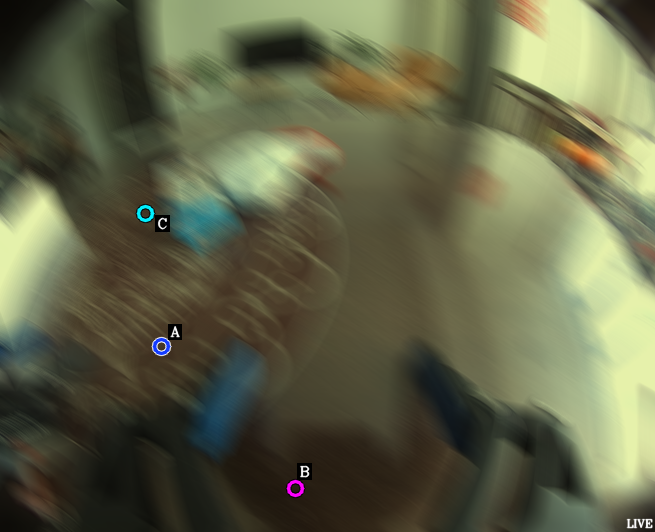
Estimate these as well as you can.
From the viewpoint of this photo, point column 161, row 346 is 12.3 centimetres away.
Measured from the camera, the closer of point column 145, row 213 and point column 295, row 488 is point column 295, row 488.
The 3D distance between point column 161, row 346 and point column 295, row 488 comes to 10.8 centimetres.
